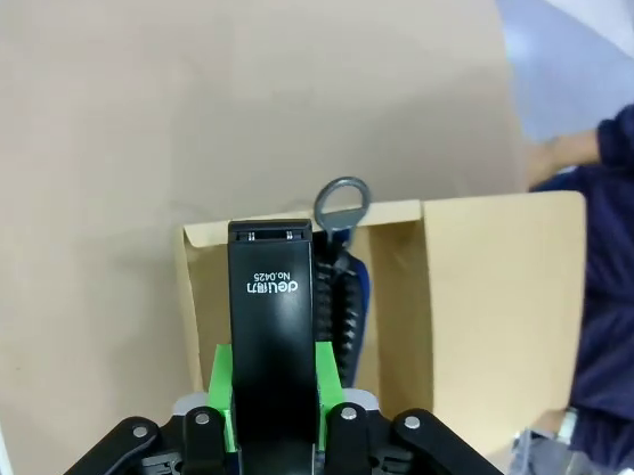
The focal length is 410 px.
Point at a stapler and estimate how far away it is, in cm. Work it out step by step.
Position in the image: (271, 313)
Edge pixels: (232, 363), (315, 362)
Apparent span = sqrt((315 - 232)^2 + (363 - 362)^2) = 83 px
True span: about 2.6 cm
Distance = focal length * true span / apparent span = 410 * 2.6 / 83 = 12.8 cm
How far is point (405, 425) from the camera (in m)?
0.10
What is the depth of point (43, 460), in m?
0.30
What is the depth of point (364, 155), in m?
0.38
